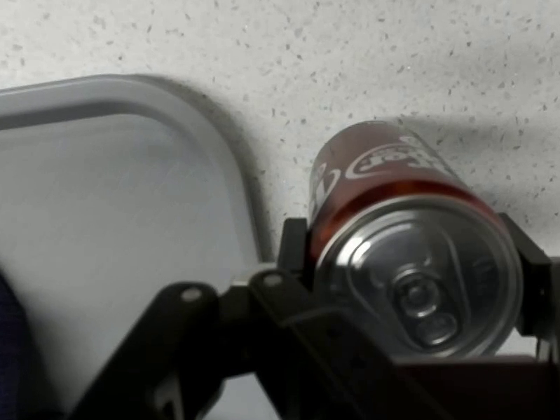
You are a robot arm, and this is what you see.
What's the depth to the spot at (15,221)? No need to be exact.
roughly 27 centimeters

What's the depth to the spot at (370,376)? No need to be exact.
roughly 8 centimeters

What's the depth to the spot at (151,214)? No need to be exact.
roughly 26 centimeters

What's the depth to the spot at (151,261)? No need to be exact.
roughly 28 centimeters

What's the depth to the spot at (358,337)? No need to be exact.
roughly 9 centimeters

